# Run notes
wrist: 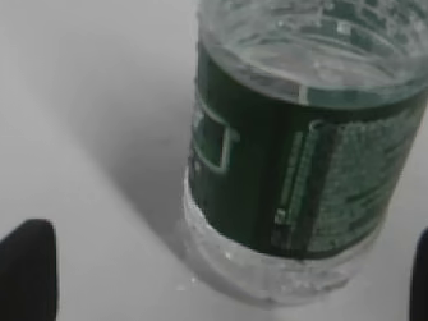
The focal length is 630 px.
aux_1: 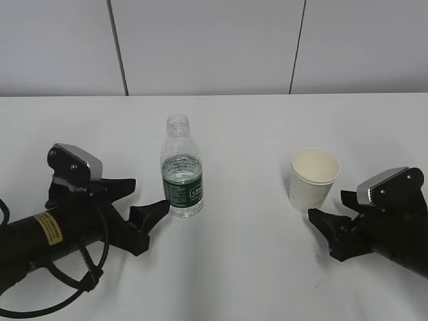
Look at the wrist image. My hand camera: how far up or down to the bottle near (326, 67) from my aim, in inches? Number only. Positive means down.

-1.2

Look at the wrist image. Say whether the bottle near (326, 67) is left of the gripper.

No

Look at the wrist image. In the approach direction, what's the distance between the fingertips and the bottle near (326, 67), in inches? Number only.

0.8

